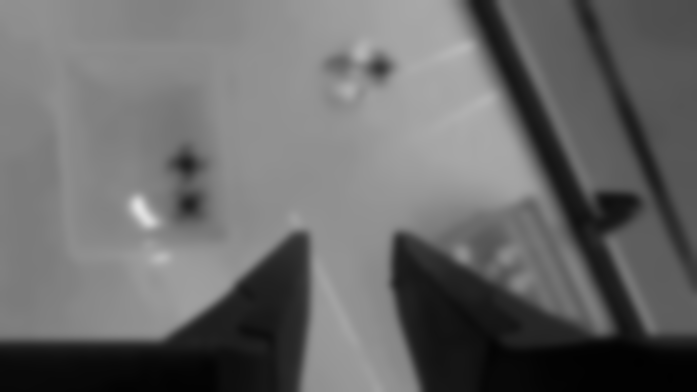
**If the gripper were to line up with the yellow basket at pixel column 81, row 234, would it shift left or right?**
Left.

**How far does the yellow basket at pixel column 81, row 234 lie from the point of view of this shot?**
29.8 centimetres.

